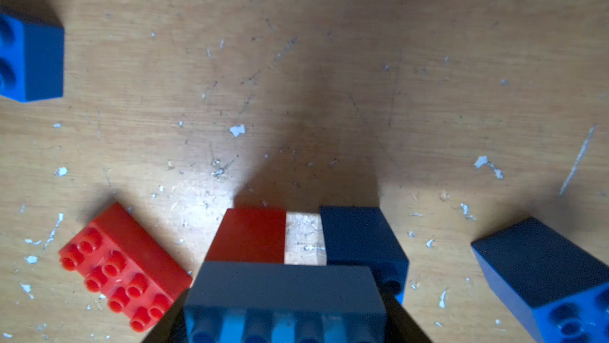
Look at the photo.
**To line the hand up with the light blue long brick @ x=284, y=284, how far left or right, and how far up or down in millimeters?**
You point straight at the light blue long brick @ x=284, y=284 after moving 3 mm to the right and 22 mm up.

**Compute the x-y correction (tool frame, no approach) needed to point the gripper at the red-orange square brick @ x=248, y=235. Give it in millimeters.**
To aim the arm at the red-orange square brick @ x=248, y=235, jog it 12 mm to the left and 8 mm up.

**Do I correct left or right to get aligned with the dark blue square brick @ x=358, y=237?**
Relative to my fingers, the dark blue square brick @ x=358, y=237 is on my right.

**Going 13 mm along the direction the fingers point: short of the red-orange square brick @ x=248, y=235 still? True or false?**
True.

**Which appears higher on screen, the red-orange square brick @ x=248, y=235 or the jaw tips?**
The red-orange square brick @ x=248, y=235 is higher in the picture.

